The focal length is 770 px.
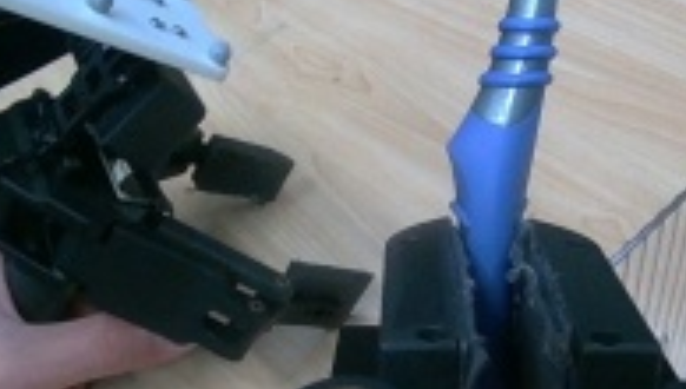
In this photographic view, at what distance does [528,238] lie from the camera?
0.101 meters

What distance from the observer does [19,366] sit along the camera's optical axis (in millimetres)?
251

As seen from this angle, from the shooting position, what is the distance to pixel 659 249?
0.598ft

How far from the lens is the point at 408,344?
0.076 meters

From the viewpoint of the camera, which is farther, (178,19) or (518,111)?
(178,19)

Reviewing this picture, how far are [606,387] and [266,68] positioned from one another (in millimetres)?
374

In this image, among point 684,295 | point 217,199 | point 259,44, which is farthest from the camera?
point 259,44

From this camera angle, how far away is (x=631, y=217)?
316 mm

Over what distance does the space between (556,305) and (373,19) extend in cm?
38.1

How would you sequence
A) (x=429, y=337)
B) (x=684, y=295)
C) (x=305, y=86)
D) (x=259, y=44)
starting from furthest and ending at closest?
(x=259, y=44) > (x=305, y=86) > (x=684, y=295) > (x=429, y=337)

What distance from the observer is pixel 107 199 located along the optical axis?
240 mm

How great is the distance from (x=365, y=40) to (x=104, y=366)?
0.808ft

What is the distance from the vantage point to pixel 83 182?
9.51 inches

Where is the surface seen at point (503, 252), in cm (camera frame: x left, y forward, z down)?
(-2.2, 10.3, 0.8)

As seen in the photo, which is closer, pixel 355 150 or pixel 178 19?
pixel 178 19

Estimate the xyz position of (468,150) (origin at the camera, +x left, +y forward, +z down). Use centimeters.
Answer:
(-1.7, 10.1, -0.6)

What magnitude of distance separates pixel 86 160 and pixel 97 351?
0.204 ft

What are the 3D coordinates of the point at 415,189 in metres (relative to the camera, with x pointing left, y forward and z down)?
(-0.034, 0.349, -0.002)

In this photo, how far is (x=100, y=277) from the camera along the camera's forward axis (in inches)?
9.33

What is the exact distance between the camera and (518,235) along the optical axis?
0.104 meters

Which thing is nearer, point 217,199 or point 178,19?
point 178,19

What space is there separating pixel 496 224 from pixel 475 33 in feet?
1.113

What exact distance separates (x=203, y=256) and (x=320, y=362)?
0.073 meters
